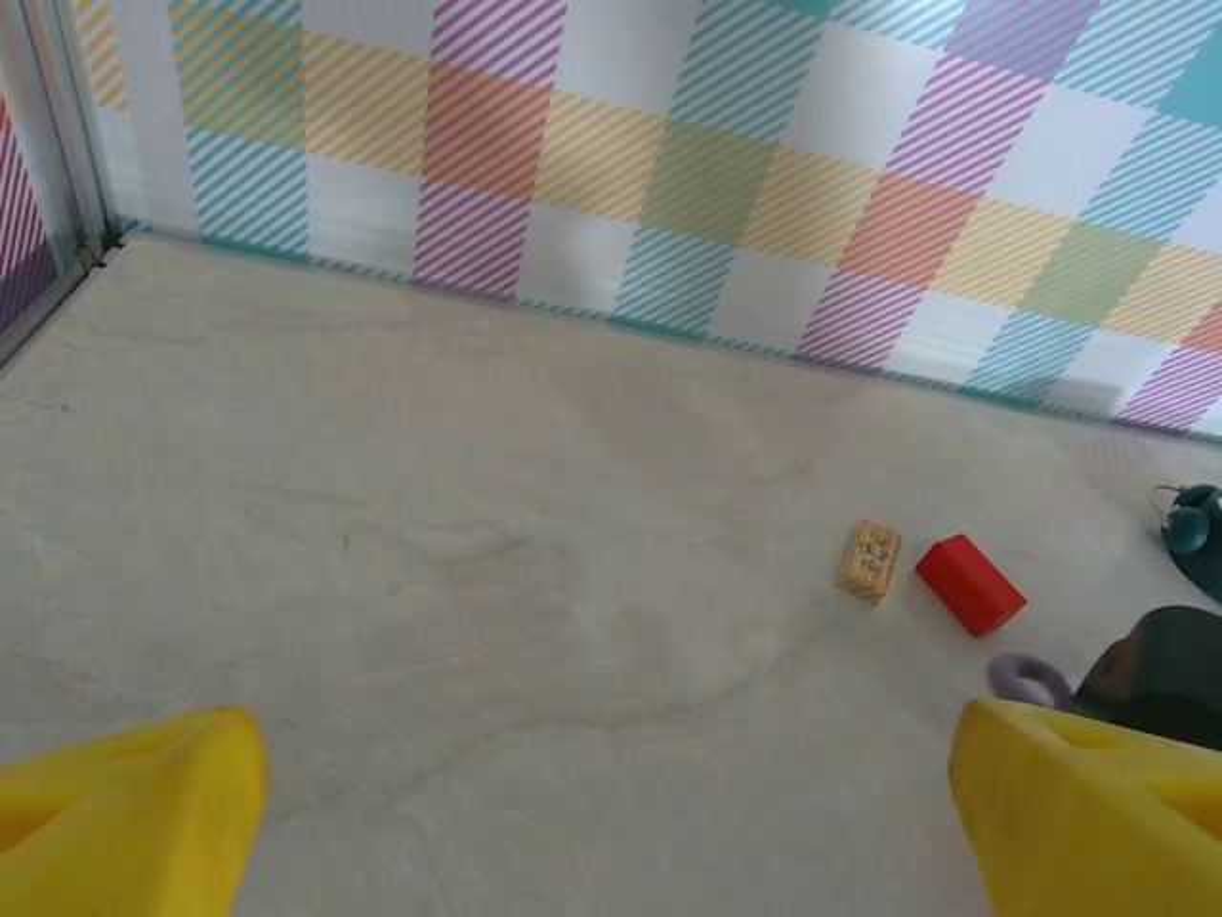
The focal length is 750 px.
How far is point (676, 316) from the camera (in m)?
0.666
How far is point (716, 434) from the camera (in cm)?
56.7
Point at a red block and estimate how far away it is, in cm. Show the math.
Position in the image: (978, 593)
Opposite edges: (947, 605), (991, 563)
Size in pixels = √((991 − 947)² + (605 − 563)²) = 61 px
Actual size ≈ 3.9 cm
Distance from the camera = focal length × actual size ÷ size in pixels = 750 × 3.9 ÷ 61 = 48.0 cm
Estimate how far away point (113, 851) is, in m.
0.066
